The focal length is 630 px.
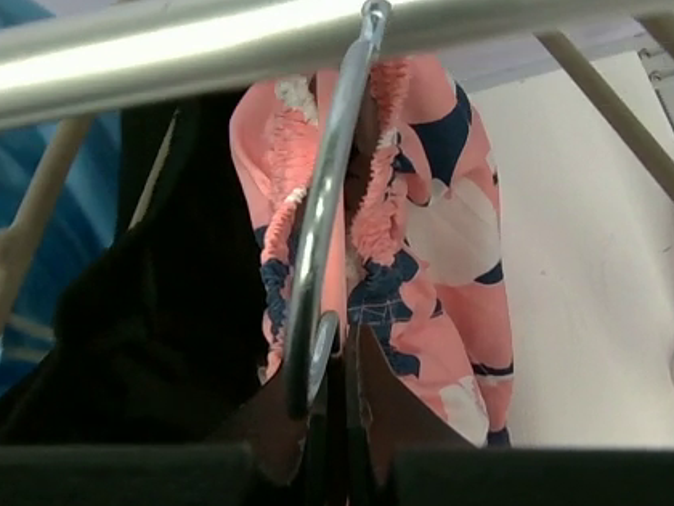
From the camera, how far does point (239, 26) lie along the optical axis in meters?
0.122

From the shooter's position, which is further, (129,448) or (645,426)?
(645,426)

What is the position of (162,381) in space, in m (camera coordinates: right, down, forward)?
(-0.075, 0.055, 0.271)

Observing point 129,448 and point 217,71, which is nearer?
point 129,448

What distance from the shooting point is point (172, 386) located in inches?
10.83

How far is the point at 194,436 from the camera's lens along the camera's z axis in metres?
0.291

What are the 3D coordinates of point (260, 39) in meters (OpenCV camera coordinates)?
(-0.015, -0.041, 0.122)

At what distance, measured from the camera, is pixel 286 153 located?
0.180 m

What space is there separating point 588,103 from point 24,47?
610 mm

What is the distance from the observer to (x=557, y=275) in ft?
1.906

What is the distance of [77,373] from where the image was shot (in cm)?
23.9

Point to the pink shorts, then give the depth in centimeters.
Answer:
(443, 216), 21.3 centimeters

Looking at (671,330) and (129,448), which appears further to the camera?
(671,330)

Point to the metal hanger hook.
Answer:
[339,167]

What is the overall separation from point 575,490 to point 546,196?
614 millimetres

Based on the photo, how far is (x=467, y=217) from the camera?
0.718ft

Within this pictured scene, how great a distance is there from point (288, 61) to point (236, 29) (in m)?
0.011

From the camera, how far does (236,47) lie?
0.404ft

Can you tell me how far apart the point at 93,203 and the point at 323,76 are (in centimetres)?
26.4
